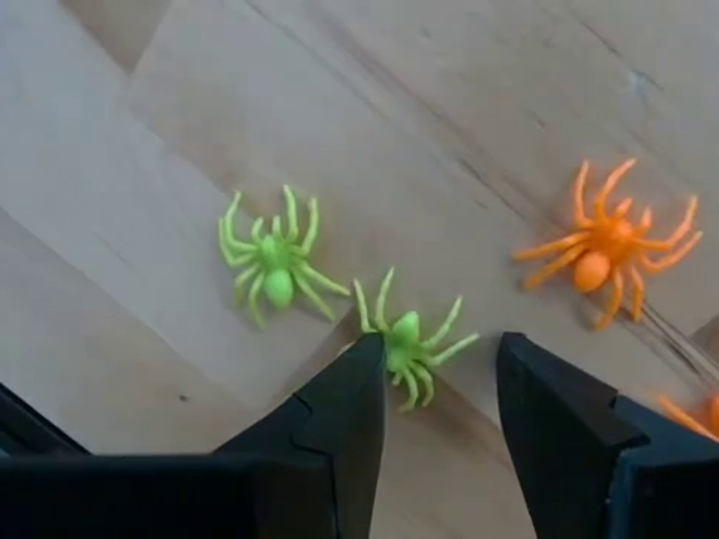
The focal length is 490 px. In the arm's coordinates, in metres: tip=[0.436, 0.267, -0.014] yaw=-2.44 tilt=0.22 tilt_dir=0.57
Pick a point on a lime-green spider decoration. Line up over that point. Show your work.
Lime-green spider decoration: at (270, 256)
Going straight down, the gripper lands at: (446, 351)
Gap right in the picture ~ -0.035 m
Gap up in the picture ~ 0.023 m
Picture right, in the arm's axes = (cos(yaw), sin(yaw)) = (cos(-2.44), sin(-2.44)) = (-0.764, -0.645)
Picture up, in the arm's axes = (-sin(yaw), cos(yaw)) = (0.645, -0.764)
Move = gap right * picture right + gap up * picture up = -0.035 * (-0.764, -0.645) + 0.023 * (0.645, -0.764) = (0.042, 0.005) m
Target = tip + move = (0.436, 0.267) + (0.042, 0.005) = (0.478, 0.272) m
Distance to move = sqrt(0.042**2 + 0.005**2) = 0.042 m
Lined up to begin with (within 0.02 m)? 0.042 >= 0.02, so no
